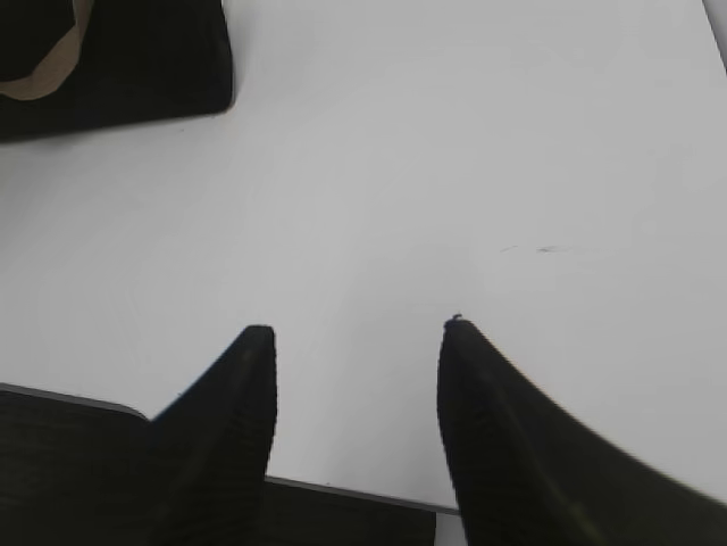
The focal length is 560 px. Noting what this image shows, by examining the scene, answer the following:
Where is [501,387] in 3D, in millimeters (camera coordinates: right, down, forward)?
(22, 22, 91)

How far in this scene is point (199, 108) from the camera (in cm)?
42.0

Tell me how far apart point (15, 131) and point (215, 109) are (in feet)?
0.466

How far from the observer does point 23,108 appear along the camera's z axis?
0.391m

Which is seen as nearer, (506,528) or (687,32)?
(506,528)

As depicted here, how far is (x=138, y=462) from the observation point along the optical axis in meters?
0.070

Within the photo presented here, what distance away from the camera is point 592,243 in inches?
15.23

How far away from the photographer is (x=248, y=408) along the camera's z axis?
0.092 meters

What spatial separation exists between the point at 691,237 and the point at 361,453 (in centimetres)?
27.6

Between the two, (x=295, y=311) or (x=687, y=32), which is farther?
(x=687, y=32)

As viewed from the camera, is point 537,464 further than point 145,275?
No

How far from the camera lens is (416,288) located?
0.360 m

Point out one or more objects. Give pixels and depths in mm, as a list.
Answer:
- bag (125, 57): 371 mm

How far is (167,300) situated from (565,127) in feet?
1.077

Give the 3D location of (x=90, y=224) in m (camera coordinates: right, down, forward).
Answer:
(-0.184, -0.018, 0.374)

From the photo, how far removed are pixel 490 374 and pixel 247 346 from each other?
1.74 inches

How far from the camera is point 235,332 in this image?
0.336m

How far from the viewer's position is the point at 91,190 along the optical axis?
15.36 inches
